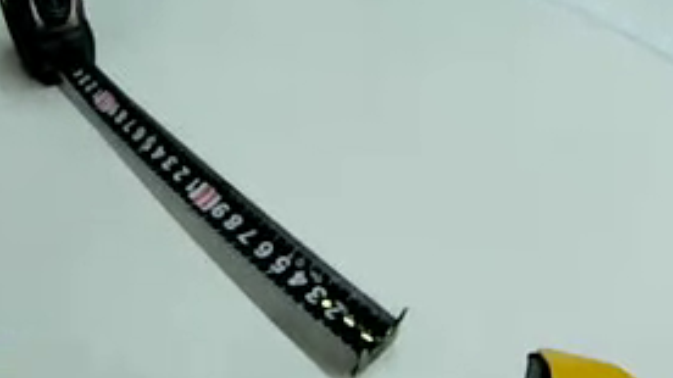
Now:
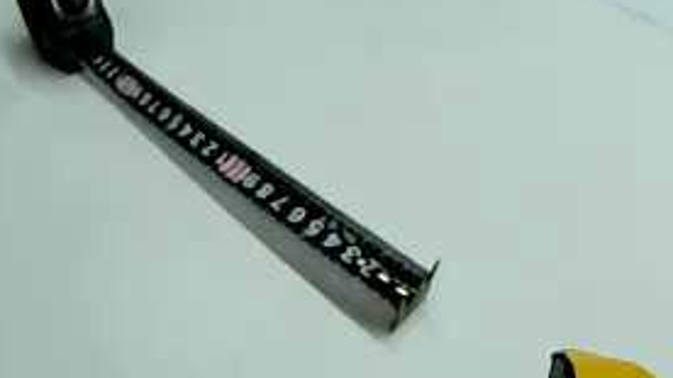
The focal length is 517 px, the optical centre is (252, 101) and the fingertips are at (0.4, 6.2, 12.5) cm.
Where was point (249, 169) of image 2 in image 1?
[219, 198]
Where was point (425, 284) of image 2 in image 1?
[391, 330]
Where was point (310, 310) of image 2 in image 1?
[274, 348]
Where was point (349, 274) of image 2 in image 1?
[313, 317]
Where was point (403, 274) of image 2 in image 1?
[369, 319]
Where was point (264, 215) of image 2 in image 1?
[231, 248]
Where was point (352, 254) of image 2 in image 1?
[317, 295]
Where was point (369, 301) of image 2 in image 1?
[332, 345]
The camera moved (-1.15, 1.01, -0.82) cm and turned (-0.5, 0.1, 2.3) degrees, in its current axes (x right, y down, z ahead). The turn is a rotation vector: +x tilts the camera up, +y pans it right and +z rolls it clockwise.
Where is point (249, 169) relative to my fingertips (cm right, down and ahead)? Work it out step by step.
Same point in image 1: (219, 198)
Lens distortion: small
Corrected for the turn = (219, 198) rotated by (0.5, -0.1, -2.3) degrees = (222, 195)
Shift in x = 222 - 249 = -27 px
Pixels from centre = 222 - 252 = -30 px
Depth = (focal length * move right - pixels from centre * move ahead) / shift = (517 * (-1.15) - (-30) * (-0.82)) / (-27) = (-594.55 - 24.6) / (-27) = -619.15 / (-27) = 22.9 cm
Right of the camera = (x - centre x) * depth / focal length = (249 - 252) * 22.9 / 517 = -0.1 cm
Down from the camera = (y - centre y) * depth / focal length = (169 - 101) * 22.9 / 517 = 3.0 cm
From the fingertips = (right, down, depth) - fingertips = (-0.1, 3.0, 22.9) - (0.4, 6.2, 12.5) = (-0.5, -3.2, 10.4) cm
Between the fingers? no
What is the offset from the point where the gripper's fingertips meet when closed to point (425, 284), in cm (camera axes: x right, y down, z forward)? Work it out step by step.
Same point in image 1: (391, 330)
Lens distortion: too large to triangulate
Depth: about 17.7 cm
Right of the camera: about 6.4 cm
Down from the camera: about 6.8 cm
From the fingertips = (right, down, depth) - fingertips = (6.4, 6.8, 17.7) - (0.4, 6.2, 12.5) = (6.0, 0.6, 5.2) cm
Between the fingers? no
